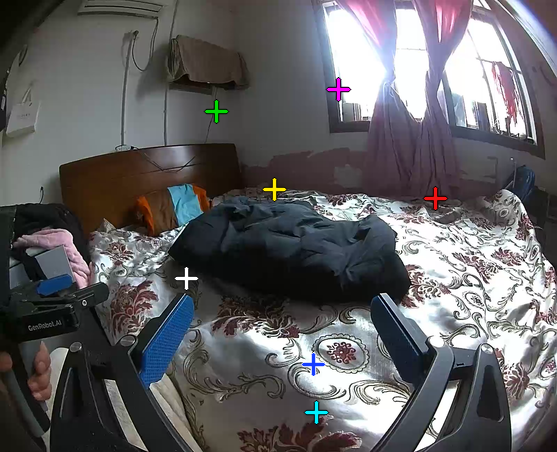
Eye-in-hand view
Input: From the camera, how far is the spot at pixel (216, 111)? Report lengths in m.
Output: 1.568
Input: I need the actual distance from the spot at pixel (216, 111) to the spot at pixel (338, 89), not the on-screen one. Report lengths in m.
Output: 1.018
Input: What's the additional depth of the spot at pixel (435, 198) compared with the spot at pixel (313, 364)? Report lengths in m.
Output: 0.905
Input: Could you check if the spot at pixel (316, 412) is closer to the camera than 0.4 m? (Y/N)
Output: Y
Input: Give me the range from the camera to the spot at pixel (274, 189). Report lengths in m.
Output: 1.723
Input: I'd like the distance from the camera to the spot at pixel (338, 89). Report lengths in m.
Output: 1.241
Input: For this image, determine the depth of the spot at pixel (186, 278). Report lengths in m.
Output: 0.438
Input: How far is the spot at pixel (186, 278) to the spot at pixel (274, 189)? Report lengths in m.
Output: 1.375
